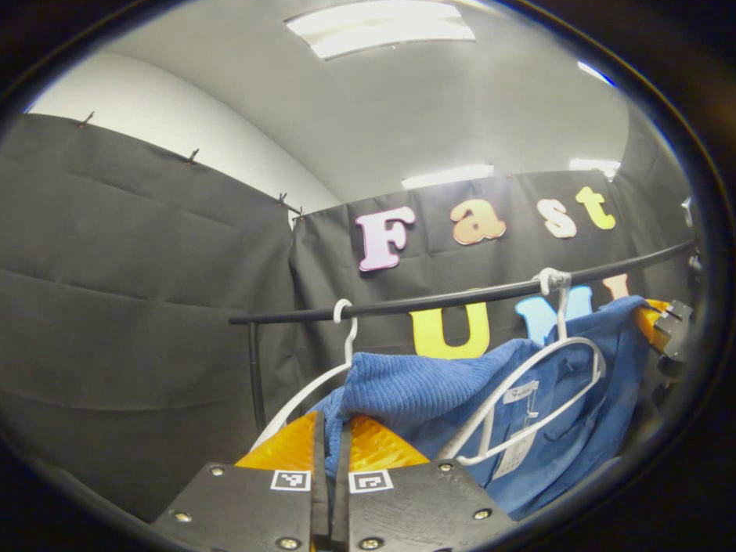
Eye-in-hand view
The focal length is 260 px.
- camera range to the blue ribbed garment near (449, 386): 0.126 metres
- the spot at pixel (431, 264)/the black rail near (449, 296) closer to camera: the black rail near (449, 296)
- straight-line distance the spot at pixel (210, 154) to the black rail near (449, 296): 1.419 metres
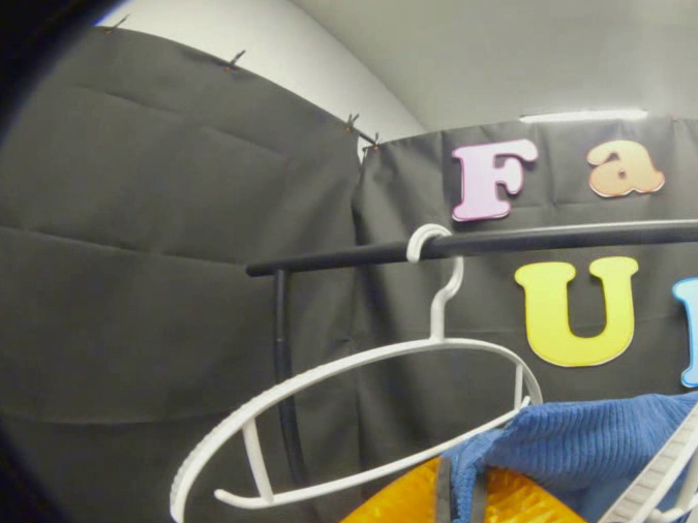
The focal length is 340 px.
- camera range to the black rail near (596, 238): 0.157 metres
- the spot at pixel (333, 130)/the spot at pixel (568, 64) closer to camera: the spot at pixel (333, 130)
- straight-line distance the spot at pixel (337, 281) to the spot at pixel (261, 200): 0.335 metres
